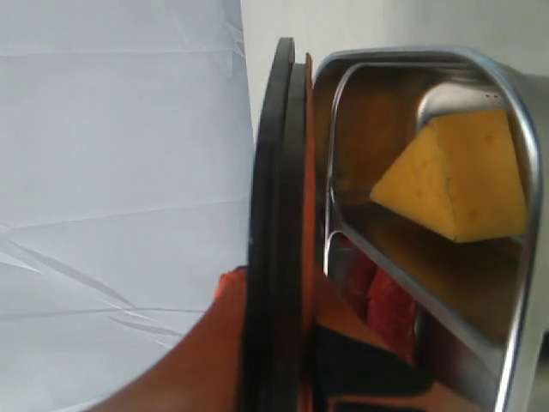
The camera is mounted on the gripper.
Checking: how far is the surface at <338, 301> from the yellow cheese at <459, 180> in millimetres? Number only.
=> 93
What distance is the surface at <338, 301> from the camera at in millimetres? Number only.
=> 94
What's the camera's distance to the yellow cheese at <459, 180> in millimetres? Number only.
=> 162
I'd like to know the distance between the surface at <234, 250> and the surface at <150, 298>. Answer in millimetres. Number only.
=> 146
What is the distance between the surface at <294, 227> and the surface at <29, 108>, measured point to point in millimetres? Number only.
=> 653
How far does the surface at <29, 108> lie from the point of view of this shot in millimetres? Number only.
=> 613
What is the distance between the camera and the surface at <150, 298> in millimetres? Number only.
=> 646
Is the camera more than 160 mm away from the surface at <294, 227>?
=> no
